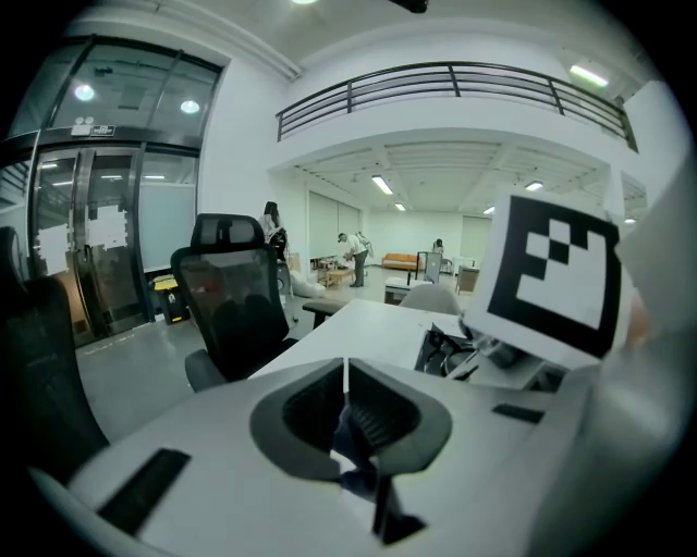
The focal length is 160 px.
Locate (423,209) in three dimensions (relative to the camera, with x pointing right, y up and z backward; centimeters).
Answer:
(251.0, 227.7, -486.0)

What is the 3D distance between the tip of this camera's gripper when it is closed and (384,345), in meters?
0.330

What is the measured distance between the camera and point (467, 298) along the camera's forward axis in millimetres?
3466

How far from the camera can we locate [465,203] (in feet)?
13.608

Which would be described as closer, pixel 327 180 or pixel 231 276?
pixel 231 276

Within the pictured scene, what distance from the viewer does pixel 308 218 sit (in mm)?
3724

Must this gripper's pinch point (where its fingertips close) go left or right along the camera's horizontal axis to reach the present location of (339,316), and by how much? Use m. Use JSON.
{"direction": "left", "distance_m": 0.032}

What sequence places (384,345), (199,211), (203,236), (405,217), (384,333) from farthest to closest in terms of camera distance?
1. (405,217)
2. (199,211)
3. (203,236)
4. (384,333)
5. (384,345)

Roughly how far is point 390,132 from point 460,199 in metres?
3.961

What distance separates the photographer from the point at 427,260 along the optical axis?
4.085 metres

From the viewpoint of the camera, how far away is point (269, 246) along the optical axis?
86.7cm

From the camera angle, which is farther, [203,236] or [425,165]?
[425,165]

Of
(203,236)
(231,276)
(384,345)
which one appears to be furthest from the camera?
(231,276)

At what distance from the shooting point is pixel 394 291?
201.8cm

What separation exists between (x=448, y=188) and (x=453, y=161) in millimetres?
1573

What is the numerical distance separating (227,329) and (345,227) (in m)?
5.215

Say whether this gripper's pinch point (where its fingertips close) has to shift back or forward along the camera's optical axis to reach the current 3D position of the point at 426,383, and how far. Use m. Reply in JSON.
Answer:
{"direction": "back", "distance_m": 0.042}

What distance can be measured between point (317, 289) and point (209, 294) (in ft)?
8.637

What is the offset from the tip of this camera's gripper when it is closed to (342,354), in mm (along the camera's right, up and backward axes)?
(-17, -127, -261)

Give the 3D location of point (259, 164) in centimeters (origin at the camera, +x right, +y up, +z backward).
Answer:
(-155.6, 205.9, -241.1)

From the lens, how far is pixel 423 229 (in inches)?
193.30

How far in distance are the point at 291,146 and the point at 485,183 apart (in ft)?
13.039

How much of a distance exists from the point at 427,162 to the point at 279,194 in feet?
9.701

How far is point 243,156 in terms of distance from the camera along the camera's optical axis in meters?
2.100

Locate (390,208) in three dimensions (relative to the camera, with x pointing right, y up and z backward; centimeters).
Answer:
(149.3, 239.4, -521.7)

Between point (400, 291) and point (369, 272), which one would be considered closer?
point (400, 291)

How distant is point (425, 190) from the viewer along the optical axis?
4.070 meters
